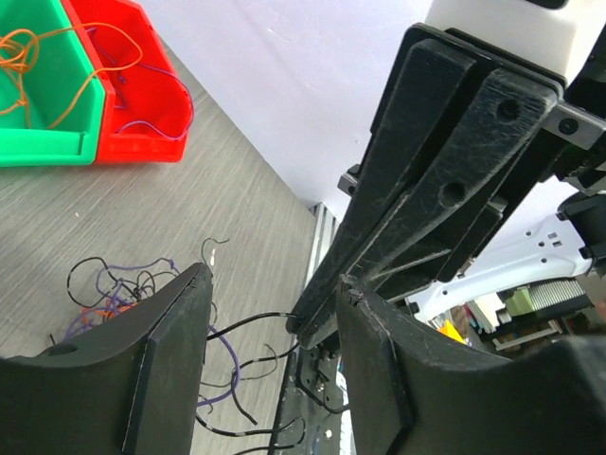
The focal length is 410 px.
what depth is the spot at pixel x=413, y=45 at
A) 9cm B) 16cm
B)
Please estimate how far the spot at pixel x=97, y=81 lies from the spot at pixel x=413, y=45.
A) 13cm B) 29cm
B)
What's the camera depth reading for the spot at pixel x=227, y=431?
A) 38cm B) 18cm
A)
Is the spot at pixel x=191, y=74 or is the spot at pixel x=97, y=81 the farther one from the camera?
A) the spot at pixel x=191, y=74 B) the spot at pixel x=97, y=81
A)
